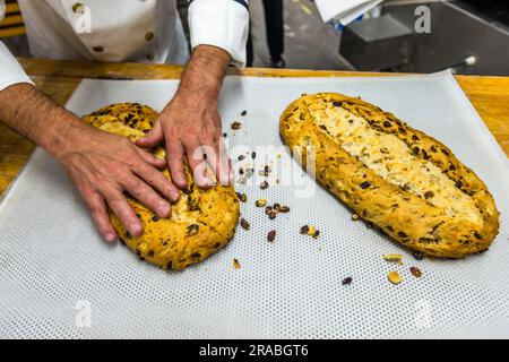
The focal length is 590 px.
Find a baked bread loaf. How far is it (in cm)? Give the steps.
Location: (393, 174)
Edge pixels: (288, 106), (492, 240)
Size in pixels = √((492 - 288)² + (240 - 106)²) = 244 px
Real size ≈ 34.0 cm
Distance = focal length · real size / size in pixels = 590 · 34.0 / 244 = 82.2 cm
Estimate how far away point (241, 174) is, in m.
0.893
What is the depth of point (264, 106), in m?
1.005
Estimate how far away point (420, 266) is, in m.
0.783
